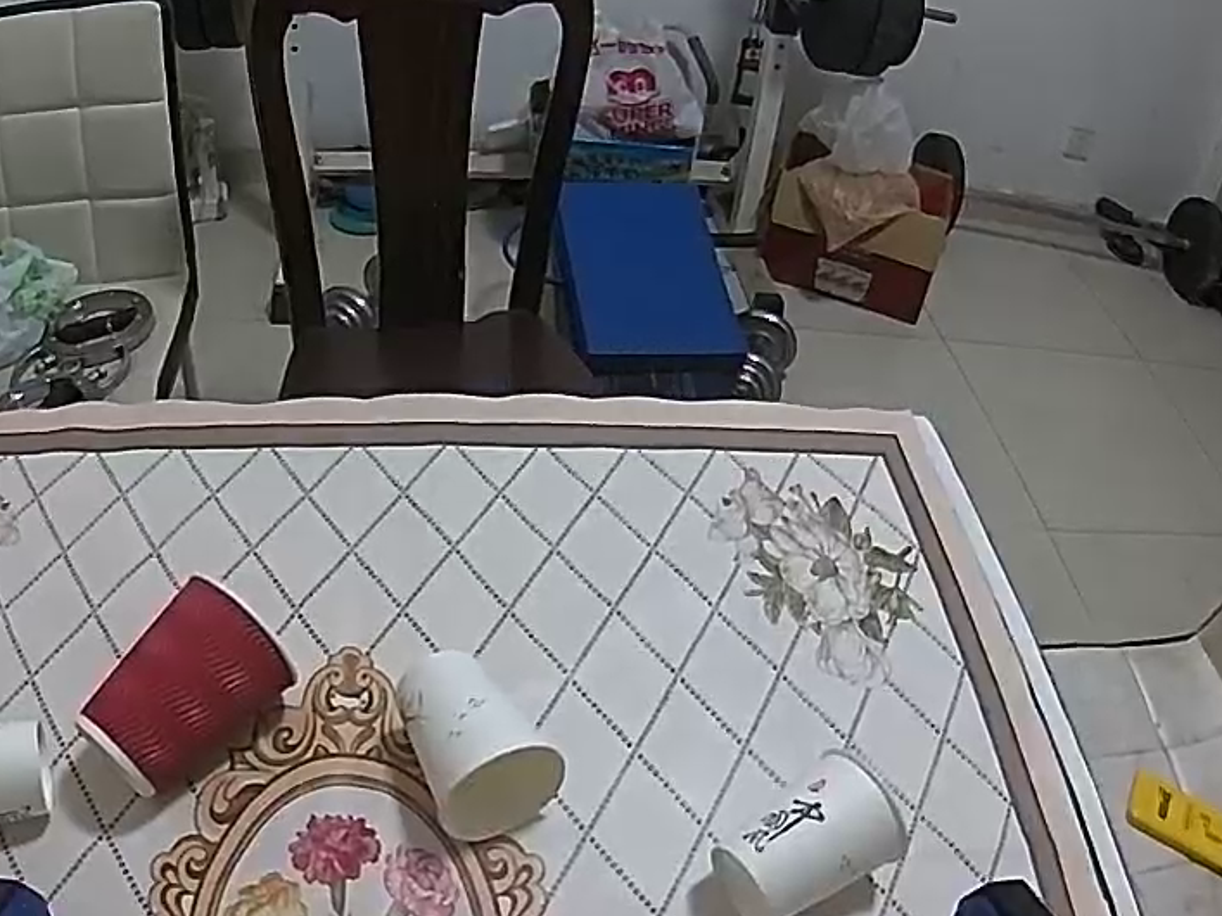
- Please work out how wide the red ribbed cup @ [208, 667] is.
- 7.6 centimetres
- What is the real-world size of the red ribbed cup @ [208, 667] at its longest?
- 11.0 centimetres
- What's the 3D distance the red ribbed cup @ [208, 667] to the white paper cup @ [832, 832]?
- 34.5 centimetres
